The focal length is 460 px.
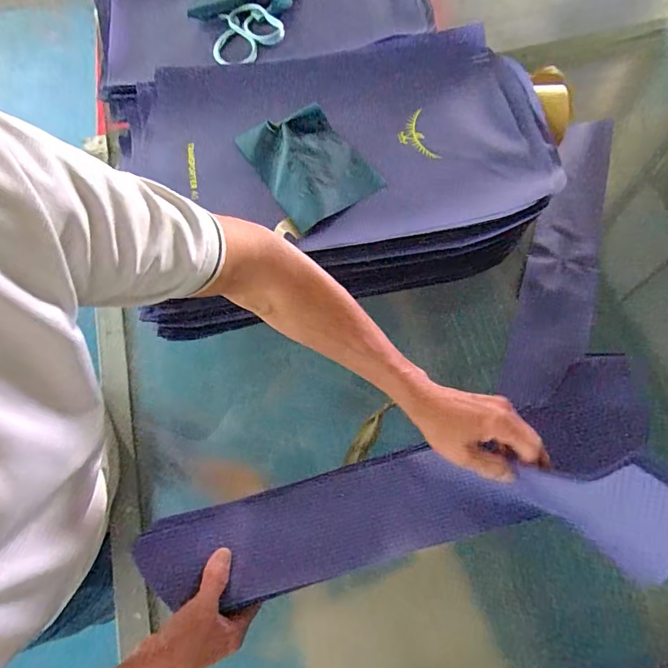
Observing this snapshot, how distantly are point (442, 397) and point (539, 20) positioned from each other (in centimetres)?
73.7

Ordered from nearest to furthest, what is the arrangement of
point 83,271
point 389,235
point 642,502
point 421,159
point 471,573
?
point 83,271, point 642,502, point 389,235, point 421,159, point 471,573

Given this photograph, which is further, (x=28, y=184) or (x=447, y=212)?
(x=447, y=212)

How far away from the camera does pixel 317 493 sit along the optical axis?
0.524 metres

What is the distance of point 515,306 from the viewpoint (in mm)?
654

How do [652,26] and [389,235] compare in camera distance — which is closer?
[389,235]

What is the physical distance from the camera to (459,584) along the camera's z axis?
70.7 centimetres

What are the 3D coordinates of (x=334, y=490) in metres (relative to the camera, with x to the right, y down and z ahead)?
(0.002, 0.175, 0.524)

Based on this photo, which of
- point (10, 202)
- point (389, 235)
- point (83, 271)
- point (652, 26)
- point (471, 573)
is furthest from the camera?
point (652, 26)

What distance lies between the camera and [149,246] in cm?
30.5

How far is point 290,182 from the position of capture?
2.011ft

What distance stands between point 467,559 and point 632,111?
796 millimetres

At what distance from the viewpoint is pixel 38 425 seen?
274 millimetres

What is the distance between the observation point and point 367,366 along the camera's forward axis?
0.452 m

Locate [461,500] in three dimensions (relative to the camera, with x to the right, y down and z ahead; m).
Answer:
(0.138, 0.180, 0.502)

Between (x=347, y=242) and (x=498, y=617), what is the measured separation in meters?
0.573

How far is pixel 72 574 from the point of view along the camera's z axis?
0.393 m

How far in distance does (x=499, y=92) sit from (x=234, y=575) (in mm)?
698

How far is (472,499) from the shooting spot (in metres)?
0.499

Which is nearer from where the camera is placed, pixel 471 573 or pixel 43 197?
pixel 43 197

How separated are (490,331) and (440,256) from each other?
0.179 m

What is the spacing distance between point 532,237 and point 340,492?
0.430 m

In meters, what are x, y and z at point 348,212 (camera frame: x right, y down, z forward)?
(0.019, -0.156, 0.597)
